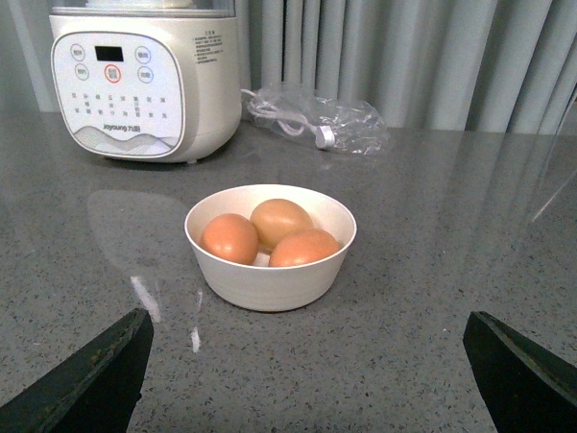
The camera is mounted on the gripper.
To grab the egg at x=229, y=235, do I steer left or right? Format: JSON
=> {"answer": "left"}
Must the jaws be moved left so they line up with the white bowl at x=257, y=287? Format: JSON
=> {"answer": true}
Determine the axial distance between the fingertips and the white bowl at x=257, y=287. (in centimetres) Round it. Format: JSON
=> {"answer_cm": 11}
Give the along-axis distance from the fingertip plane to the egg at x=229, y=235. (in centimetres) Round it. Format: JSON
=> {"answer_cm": 16}
